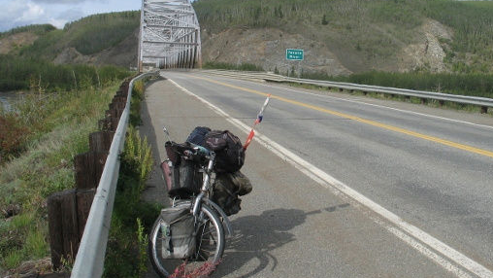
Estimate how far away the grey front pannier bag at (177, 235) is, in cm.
421.1
